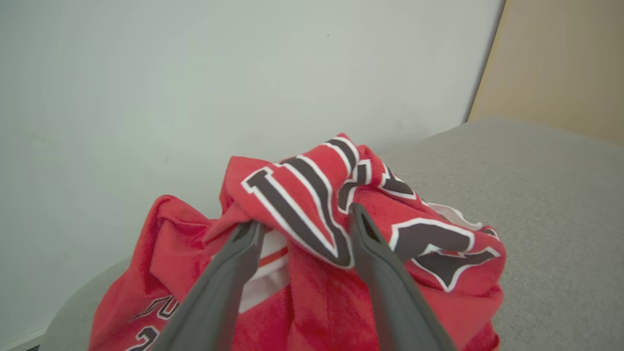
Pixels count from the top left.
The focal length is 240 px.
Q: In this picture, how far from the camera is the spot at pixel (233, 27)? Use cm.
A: 38.6 cm.
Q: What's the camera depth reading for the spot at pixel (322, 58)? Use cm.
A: 50.1 cm.
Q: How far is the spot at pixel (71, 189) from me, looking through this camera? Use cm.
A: 36.2 cm.
